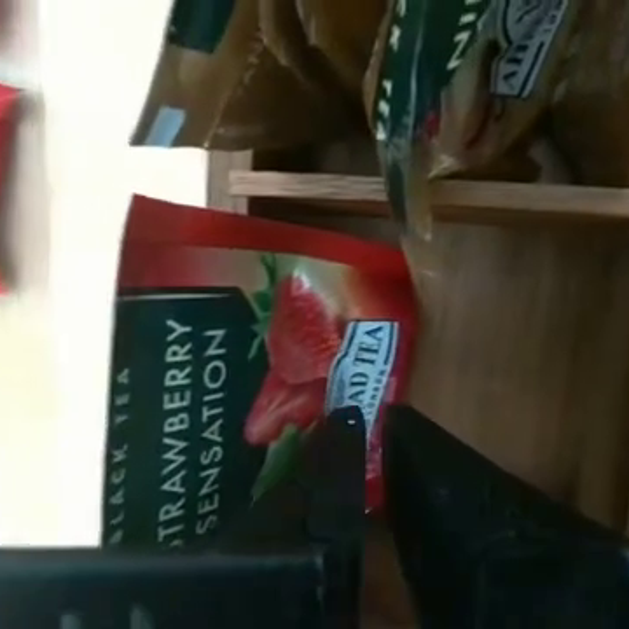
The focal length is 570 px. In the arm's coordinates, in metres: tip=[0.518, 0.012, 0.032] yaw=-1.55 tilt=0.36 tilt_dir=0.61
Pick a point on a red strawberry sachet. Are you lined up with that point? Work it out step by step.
Red strawberry sachet: at (257, 411)
Where the gripper would land: (378, 395)
Offset right in the picture ~ -0.014 m
Offset up in the picture ~ 0.006 m (measured in the arm's xy plane; from this camera angle, the point appears below the landing spot)
Picture right, in the arm's axes = (cos(yaw), sin(yaw)) = (cos(-1.55), sin(-1.55)) = (0.021, -1.000)
Picture up, in the arm's axes = (-sin(yaw), cos(yaw)) = (1.000, 0.021)
Move = offset right * picture right + offset up * picture up = -0.014 * (0.021, -1.000) + 0.006 * (1.000, 0.021) = (0.006, 0.014) m
Target = tip + move = (0.518, 0.012) + (0.006, 0.014) = (0.524, 0.026) m
Length of the move = sqrt(0.006**2 + 0.014**2) = 0.015 m
Lined up (within 0.02 m)? 0.015 < 0.02, so yes
